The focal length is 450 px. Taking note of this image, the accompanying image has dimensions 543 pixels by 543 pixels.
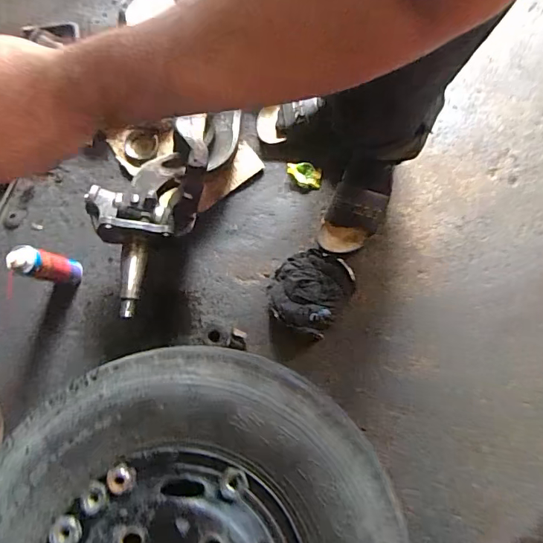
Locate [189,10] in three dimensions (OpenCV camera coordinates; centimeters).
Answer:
(-4.8, -15.5, 27.0)

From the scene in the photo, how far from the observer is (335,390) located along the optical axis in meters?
0.863

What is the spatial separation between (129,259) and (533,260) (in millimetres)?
812

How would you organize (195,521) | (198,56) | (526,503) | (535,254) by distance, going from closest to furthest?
(198,56) < (195,521) < (526,503) < (535,254)

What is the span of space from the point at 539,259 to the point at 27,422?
1.007 metres

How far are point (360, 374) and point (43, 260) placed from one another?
2.089ft

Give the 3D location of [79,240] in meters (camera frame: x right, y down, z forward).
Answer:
(-0.412, -0.066, 0.996)

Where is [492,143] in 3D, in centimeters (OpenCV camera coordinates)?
(49.6, -28.5, 96.8)

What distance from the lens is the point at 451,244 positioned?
925mm

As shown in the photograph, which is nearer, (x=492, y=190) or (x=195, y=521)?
(x=195, y=521)

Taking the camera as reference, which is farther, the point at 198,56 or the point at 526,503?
the point at 526,503

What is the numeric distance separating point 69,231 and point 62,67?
79.8 cm

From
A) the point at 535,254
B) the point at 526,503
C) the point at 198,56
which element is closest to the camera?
the point at 198,56

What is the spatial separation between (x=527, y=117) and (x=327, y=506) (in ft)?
3.004

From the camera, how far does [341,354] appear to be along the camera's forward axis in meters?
0.881

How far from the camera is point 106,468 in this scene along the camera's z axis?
0.716 m

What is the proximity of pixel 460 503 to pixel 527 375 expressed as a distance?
0.920 ft

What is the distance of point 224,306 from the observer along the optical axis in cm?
93.4

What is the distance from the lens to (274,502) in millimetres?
687

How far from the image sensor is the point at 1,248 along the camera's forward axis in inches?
39.87

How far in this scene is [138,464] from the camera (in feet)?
2.337

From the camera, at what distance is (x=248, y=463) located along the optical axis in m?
0.694

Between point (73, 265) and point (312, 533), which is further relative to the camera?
point (73, 265)
